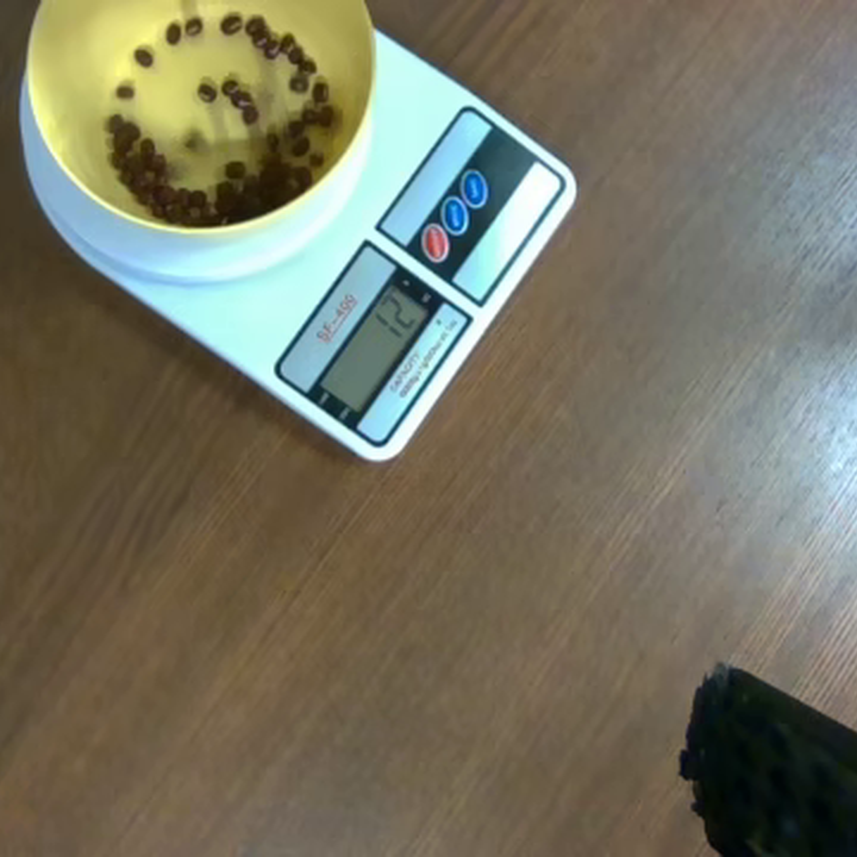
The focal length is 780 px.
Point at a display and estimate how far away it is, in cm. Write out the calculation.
Location: (386, 332)
Edges: (338, 399), (410, 298)
Size in pixels = √((410 − 338)² + (399 − 298)²) = 124 px
Actual size ≈ 5.1 cm
Depth = focal length × actual size ÷ size in pixels = 780 × 5.1 ÷ 124 = 32.1 cm
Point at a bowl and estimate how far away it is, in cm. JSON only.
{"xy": [91, 34], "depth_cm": 28.6}
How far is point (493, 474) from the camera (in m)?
0.333
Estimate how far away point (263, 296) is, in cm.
31.5
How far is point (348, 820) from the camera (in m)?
0.319
